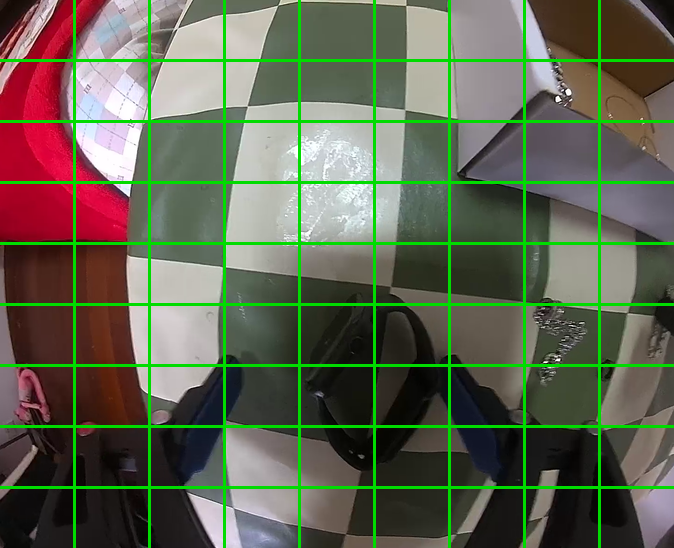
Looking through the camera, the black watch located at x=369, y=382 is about 11.9 centimeters away.
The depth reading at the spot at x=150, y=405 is 13.4 centimeters.
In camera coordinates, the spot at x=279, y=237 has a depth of 12.1 centimeters.
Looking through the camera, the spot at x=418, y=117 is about 11.2 centimeters away.
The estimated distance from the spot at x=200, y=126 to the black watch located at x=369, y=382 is 15.1 centimeters.
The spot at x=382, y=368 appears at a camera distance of 11.9 centimeters.
